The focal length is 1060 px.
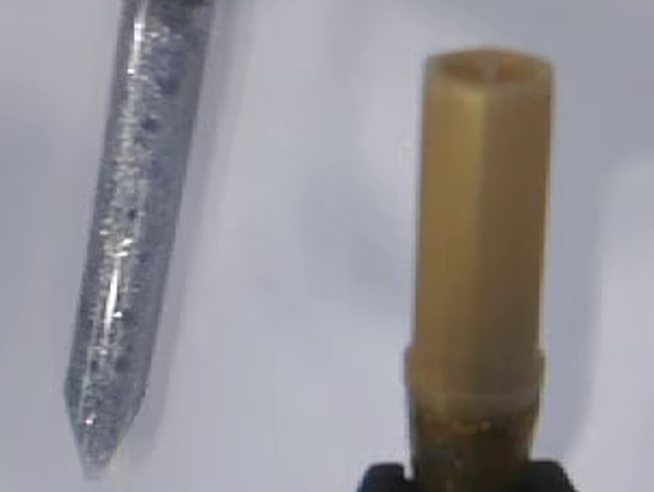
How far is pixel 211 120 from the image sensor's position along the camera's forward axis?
0.210 meters

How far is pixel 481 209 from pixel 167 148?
122 mm

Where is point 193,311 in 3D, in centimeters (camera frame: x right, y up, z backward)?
(-2.7, -1.3, -22.2)

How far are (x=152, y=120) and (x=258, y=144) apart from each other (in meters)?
0.020

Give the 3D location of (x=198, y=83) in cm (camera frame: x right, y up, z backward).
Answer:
(-2.4, 3.1, -20.7)

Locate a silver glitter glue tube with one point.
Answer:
[144,161]

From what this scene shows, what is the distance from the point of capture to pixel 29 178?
225 mm

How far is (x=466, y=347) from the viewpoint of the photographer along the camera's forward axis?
0.098 m

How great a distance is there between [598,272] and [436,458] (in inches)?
4.00

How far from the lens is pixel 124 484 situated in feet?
0.781

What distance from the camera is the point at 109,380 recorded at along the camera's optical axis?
219 millimetres

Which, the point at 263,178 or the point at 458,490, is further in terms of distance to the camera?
the point at 263,178

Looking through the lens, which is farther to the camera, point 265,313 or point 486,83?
point 265,313

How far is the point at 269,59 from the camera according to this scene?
0.204 m

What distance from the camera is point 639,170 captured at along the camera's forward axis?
18.9 centimetres

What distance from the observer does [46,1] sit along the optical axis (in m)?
0.213

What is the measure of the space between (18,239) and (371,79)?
0.083m

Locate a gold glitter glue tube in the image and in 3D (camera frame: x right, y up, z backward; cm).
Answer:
(484, 226), at (1.4, 0.2, -9.3)
